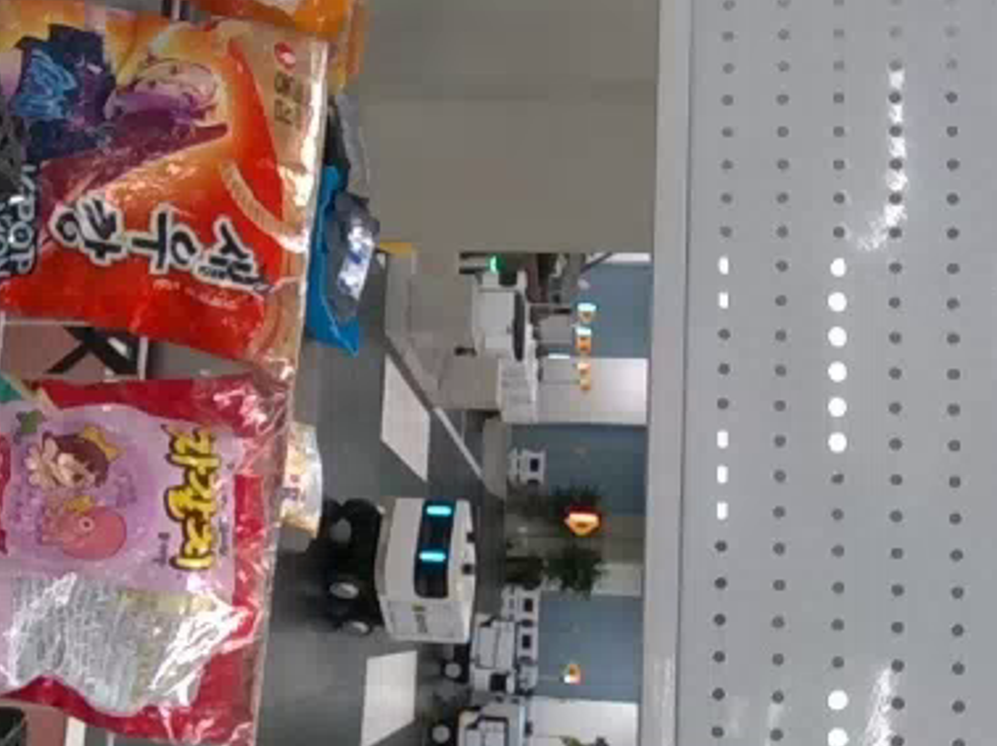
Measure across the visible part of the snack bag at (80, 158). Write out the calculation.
True size ≈ 14.2 cm
Endpoints: (61, 318), (98, 9)
Size in pixels = √((98 − 61)² + (318 − 9)²) = 311 px
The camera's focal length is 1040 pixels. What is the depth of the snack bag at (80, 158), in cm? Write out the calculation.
Distance = focal length × true size ÷ size in pixels = 1040 × 14.2 ÷ 311 = 47.5 cm
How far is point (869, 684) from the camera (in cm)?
44.2
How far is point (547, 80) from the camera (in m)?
1.784
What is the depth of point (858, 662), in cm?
44.4
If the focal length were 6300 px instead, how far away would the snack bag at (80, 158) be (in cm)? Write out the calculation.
Distance = focal length × true size ÷ size in pixels = 6300 × 14.2 ÷ 311 = 287.7 cm
